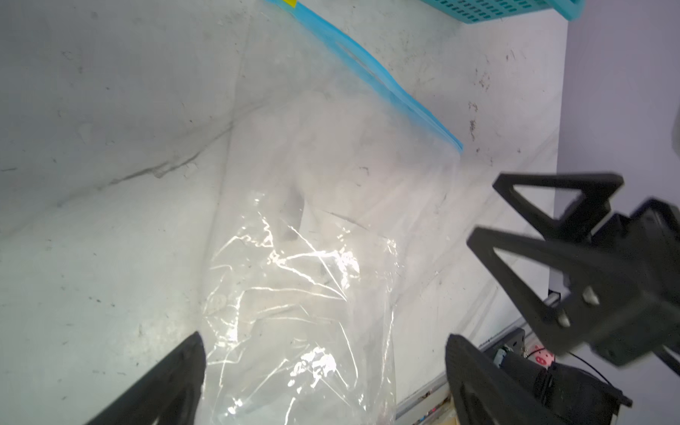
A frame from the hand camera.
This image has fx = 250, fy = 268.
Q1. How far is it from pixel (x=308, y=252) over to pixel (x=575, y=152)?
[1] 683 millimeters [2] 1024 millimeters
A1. 1

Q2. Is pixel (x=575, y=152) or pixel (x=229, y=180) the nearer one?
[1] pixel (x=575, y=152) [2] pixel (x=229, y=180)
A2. 2

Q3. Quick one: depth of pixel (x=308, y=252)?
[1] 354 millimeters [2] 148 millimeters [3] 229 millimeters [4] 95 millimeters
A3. 3

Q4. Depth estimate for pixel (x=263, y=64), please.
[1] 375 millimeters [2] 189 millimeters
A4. 2

